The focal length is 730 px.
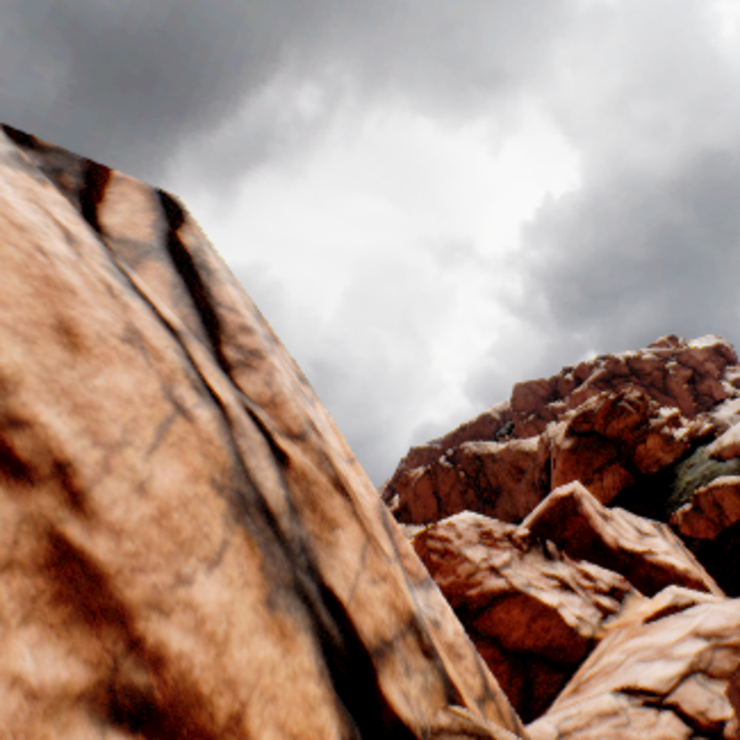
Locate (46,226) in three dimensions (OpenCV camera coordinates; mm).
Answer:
(-3718, -1738, 8740)

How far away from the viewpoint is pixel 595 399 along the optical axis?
6967 cm

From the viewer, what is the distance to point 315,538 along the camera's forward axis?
9852mm

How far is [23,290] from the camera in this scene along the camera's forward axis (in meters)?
7.47

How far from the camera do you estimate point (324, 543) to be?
9985 mm

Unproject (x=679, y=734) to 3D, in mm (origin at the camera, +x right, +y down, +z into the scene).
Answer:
(5379, 6076, 13321)

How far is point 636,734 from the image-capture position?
1363cm

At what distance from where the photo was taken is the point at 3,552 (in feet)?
19.7

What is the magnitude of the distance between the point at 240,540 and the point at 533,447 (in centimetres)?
7476

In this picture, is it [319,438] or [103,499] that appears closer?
[103,499]

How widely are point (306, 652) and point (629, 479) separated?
190ft

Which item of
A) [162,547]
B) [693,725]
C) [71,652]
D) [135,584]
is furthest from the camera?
[693,725]

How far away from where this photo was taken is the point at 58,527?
21.4ft

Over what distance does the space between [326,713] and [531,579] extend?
16524 mm

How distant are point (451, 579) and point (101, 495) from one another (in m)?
18.5

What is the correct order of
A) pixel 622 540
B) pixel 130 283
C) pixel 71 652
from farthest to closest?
pixel 622 540, pixel 130 283, pixel 71 652

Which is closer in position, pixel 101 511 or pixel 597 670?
pixel 101 511

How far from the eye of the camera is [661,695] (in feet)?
46.9

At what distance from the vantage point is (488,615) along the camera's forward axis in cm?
2273

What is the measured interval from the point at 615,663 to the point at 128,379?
45.1 ft

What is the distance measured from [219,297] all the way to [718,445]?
4989 cm

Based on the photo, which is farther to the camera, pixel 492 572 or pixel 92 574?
pixel 492 572

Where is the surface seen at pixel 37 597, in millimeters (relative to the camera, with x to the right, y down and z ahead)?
(-2406, 1593, 6080)
